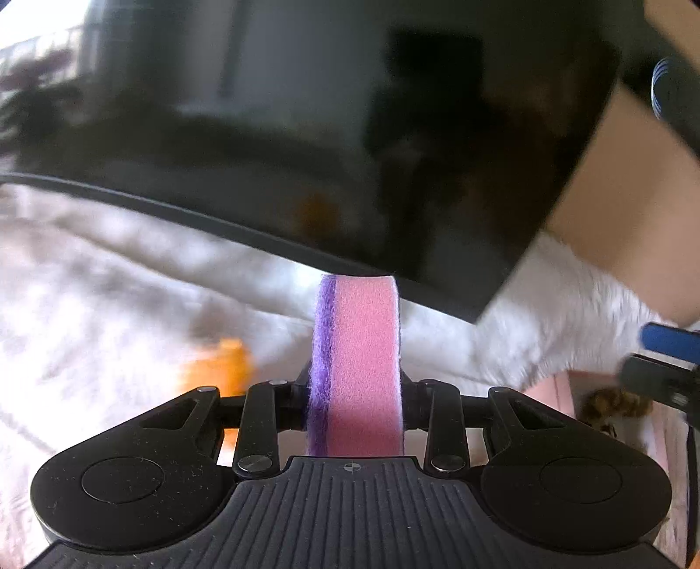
Of point 554,418 and point 488,85, the shallower in depth is point 554,418.
When point 239,345 and point 474,30 are compared by distance to the camera, the closer is point 474,30.
Point 533,410 has a depth from the camera of 3.0 in.
From where the picture was taken, point 476,168 is about 6.9 in away.
From where the picture was taken, point 153,321 is about 9.3 in away.
Straight-line distance, point 476,168 to point 153,321: 10.5 in.
